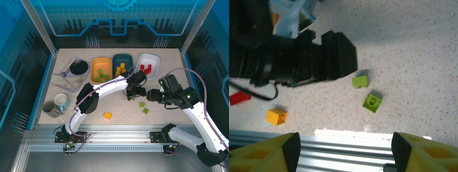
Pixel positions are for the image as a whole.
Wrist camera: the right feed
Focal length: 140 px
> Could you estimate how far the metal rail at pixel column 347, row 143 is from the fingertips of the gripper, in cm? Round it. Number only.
27
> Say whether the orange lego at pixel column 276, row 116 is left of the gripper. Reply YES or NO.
YES
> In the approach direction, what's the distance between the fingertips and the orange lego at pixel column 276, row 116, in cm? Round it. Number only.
22
